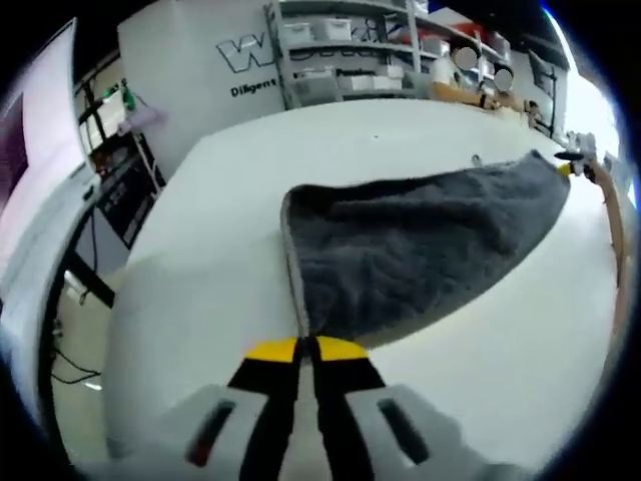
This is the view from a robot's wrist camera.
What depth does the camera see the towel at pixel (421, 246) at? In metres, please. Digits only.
0.150

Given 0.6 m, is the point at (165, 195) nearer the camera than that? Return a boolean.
True

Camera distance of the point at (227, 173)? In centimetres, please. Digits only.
36.2

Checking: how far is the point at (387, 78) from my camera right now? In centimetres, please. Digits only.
168.5

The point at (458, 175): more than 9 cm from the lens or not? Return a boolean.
True

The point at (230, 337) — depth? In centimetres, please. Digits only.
14.1

